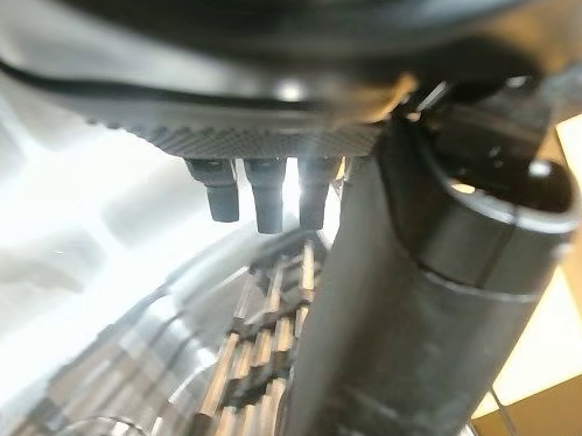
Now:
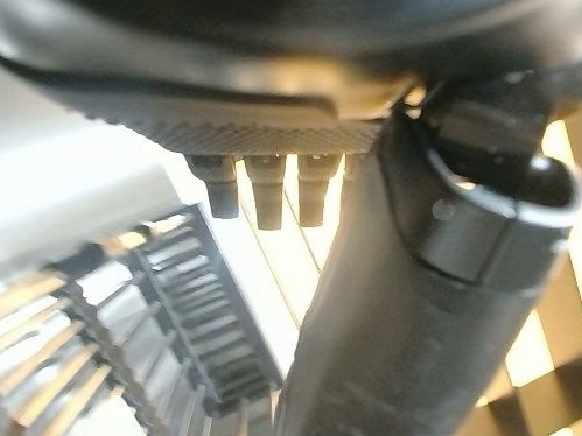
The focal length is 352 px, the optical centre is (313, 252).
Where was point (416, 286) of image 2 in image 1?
on the gripper
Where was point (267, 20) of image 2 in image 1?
on the gripper
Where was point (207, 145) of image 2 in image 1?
on the gripper
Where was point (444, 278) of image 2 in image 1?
on the gripper
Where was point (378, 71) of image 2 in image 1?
on the gripper
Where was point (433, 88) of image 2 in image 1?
on the gripper
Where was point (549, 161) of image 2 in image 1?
on the gripper
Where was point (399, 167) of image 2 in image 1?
on the gripper
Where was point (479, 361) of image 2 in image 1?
on the gripper
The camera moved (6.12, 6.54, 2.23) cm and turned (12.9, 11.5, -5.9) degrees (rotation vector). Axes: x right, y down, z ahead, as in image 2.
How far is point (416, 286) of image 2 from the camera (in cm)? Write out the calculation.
Same point in image 1: it moves with the camera, so can't triangulate
Estimated depth ≈ 5.1 cm
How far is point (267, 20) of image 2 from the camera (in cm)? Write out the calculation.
Same point in image 1: it moves with the camera, so can't triangulate
Estimated depth ≈ 4.0 cm
